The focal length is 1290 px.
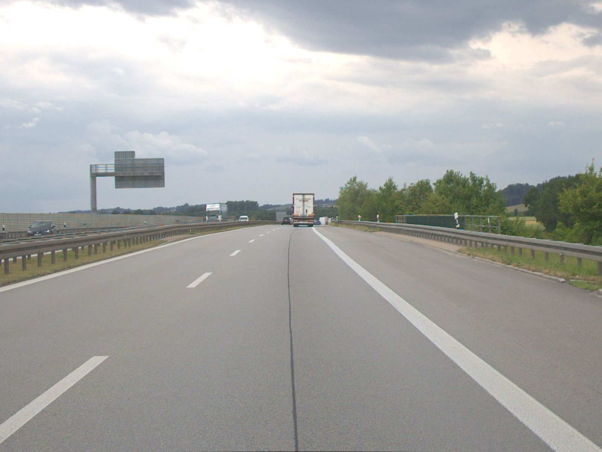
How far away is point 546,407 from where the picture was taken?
1000 cm

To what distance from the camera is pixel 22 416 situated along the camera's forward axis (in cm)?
951

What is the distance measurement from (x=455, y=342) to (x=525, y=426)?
5854mm

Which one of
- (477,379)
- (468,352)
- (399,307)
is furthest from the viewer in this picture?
(399,307)

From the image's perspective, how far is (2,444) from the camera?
27.6 ft

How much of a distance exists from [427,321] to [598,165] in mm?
28438

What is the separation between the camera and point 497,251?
39.2 m

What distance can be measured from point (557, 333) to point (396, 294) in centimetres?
700

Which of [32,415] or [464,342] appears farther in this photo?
[464,342]

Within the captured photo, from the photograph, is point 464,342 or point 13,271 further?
point 13,271

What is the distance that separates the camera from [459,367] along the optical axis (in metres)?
12.5

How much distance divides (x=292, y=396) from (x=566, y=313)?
30.7 feet

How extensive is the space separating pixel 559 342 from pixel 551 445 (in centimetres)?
668

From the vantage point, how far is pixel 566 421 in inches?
369

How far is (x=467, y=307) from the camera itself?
20048mm

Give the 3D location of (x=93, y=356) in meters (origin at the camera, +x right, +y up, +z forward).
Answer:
(-2.15, -1.35, 13.40)

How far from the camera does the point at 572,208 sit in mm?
44447

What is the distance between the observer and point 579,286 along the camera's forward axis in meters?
25.2

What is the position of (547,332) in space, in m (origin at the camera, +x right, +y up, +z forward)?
(3.08, -1.32, 16.11)

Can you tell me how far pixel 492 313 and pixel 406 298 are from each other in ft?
9.64

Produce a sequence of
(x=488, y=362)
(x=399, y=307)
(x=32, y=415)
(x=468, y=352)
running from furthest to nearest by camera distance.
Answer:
(x=399, y=307)
(x=468, y=352)
(x=488, y=362)
(x=32, y=415)

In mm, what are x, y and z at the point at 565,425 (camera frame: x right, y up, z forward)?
(1876, -1409, 9164)

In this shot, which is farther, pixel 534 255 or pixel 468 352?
pixel 534 255
